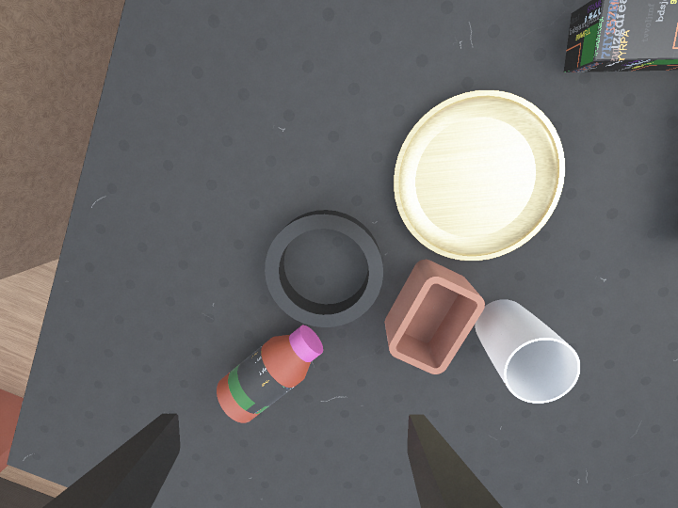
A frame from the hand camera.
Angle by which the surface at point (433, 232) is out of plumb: 71 deg
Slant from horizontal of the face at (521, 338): 90 deg
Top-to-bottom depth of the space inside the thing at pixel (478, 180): 0.3 in
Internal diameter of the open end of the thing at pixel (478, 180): 5.0 in
